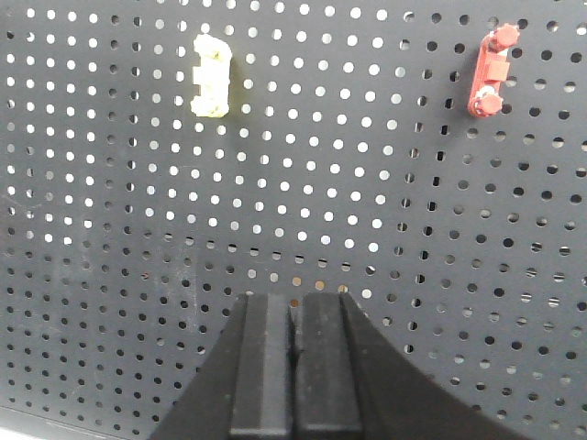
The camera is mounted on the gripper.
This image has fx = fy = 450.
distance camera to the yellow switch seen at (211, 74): 28.2 cm.
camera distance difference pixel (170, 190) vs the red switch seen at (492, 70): 8.5 cm.
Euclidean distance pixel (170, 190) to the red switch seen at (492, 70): 22.2 cm.
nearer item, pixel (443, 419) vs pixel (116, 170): Pixel (443, 419).
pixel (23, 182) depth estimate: 35.1 cm.
